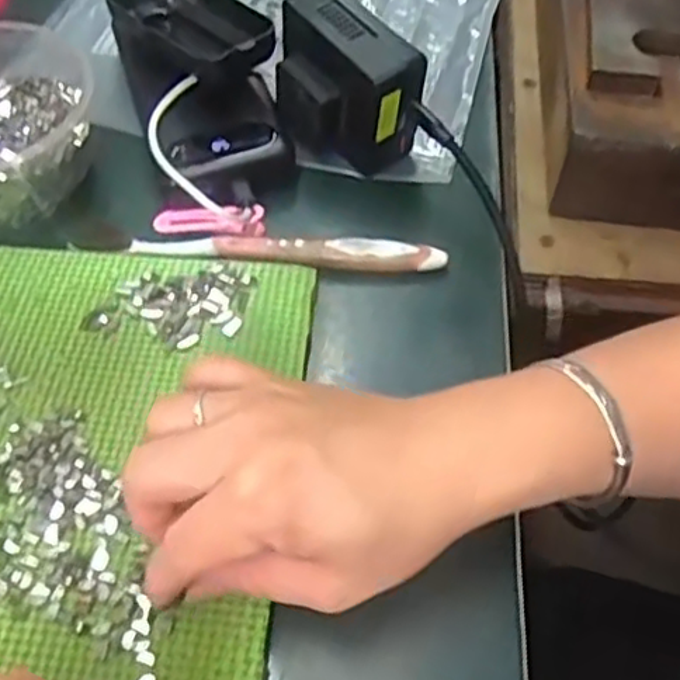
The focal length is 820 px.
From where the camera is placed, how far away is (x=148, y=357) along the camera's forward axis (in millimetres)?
366

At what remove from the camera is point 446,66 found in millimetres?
487

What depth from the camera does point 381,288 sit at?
402 millimetres

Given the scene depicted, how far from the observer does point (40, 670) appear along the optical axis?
29.3 centimetres

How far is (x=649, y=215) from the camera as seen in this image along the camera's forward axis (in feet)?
1.39

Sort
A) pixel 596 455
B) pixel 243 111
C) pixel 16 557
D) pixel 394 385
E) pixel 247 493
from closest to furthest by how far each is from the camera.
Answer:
pixel 247 493
pixel 596 455
pixel 16 557
pixel 394 385
pixel 243 111

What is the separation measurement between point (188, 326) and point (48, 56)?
183 mm

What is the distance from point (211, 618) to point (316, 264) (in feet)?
0.56

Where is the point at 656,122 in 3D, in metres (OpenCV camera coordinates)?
(0.155, -0.106, 0.388)

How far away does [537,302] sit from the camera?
42.5 cm

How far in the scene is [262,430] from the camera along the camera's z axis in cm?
26.4

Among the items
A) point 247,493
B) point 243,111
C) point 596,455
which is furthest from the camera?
point 243,111

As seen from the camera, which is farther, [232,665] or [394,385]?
[394,385]

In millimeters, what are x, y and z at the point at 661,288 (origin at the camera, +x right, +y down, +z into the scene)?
(164, -26, 410)

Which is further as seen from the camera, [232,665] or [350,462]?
[232,665]

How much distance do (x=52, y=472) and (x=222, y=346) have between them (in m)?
0.09

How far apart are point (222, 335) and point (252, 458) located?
0.13m

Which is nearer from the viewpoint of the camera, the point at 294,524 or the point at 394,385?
the point at 294,524

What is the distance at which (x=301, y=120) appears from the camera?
16.77 inches

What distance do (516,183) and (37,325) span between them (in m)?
0.26

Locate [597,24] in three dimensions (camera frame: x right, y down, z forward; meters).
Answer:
(0.133, -0.163, 0.410)

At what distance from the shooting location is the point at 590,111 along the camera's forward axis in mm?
392
